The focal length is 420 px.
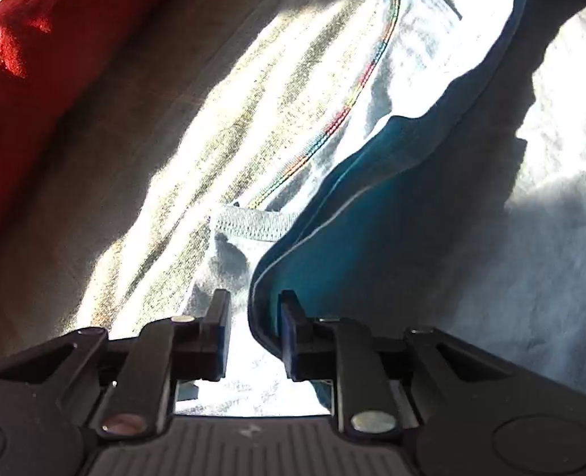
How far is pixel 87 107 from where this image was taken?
0.37m

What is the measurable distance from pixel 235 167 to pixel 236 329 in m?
0.10

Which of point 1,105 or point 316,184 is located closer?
point 316,184

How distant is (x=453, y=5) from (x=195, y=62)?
0.21m

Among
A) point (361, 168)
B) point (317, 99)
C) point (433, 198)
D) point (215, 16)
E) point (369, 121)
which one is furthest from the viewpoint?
point (215, 16)

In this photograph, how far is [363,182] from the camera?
0.480ft

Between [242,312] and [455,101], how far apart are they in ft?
0.43

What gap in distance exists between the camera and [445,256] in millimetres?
161

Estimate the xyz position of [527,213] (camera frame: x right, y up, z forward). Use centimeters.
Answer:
(9.4, 0.8, 15.0)

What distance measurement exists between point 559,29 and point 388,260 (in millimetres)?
156

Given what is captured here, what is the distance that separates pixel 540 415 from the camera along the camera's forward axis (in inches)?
2.38

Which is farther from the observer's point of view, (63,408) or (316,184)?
(316,184)

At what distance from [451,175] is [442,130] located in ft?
0.07

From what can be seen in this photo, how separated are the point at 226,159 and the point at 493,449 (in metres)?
0.22

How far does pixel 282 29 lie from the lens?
0.932ft

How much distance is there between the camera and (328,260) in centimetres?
15.8

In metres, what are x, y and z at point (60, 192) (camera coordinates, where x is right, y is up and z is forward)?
(-0.204, 0.038, 0.331)

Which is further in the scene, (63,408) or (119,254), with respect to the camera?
(119,254)

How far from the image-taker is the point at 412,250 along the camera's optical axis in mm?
167

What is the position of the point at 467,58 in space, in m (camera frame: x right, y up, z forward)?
(0.082, 0.080, 0.170)

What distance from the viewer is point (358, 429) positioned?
0.06 m

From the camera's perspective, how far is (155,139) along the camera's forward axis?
29.7cm

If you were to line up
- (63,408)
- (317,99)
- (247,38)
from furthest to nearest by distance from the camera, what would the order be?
(247,38) → (317,99) → (63,408)
